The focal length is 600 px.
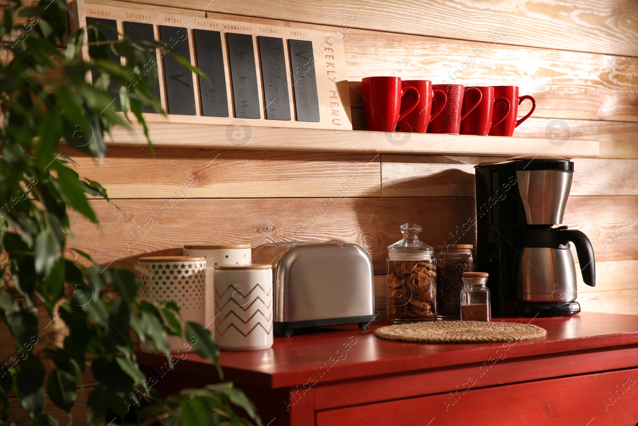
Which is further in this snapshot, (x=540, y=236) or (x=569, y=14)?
(x=569, y=14)

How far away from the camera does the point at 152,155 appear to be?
131cm

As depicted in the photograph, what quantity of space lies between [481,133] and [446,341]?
0.68 metres

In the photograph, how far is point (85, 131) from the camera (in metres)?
0.54

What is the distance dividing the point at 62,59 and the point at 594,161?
5.48ft

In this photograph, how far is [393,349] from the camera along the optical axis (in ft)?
3.54

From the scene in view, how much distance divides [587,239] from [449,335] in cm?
53

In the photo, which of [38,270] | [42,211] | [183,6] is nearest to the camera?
[38,270]

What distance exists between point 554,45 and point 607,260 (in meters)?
0.69

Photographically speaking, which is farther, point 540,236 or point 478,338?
point 540,236

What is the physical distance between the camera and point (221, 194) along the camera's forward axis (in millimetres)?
1392

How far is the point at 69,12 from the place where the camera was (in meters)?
1.25

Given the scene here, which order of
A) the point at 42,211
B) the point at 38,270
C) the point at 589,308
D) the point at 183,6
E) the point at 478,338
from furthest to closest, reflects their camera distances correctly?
the point at 589,308
the point at 183,6
the point at 478,338
the point at 42,211
the point at 38,270

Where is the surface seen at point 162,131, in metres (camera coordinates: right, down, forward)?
(-0.32, -0.16, 1.21)

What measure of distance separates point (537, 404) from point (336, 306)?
1.43ft

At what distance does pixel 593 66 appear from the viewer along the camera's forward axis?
1.91 metres

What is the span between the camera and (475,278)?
1359 mm

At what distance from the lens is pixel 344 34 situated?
155 cm

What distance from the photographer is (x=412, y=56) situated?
165cm

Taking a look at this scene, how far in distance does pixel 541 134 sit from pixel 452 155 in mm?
312

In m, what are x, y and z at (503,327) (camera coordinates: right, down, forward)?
(0.39, 0.24, 1.26)

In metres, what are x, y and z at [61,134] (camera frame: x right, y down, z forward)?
(-0.22, -0.07, 0.52)

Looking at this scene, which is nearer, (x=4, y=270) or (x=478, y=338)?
(x=4, y=270)
